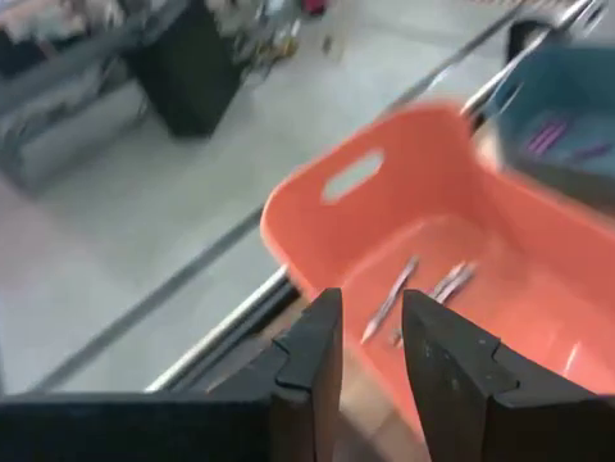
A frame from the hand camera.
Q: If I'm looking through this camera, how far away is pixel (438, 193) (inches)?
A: about 15in
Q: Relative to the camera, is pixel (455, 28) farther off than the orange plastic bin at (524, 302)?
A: yes
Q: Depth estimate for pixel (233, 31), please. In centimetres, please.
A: about 301cm
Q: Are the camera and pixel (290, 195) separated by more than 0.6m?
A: no
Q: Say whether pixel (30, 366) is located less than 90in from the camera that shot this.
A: yes
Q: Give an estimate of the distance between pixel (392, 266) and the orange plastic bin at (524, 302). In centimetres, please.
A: about 11cm
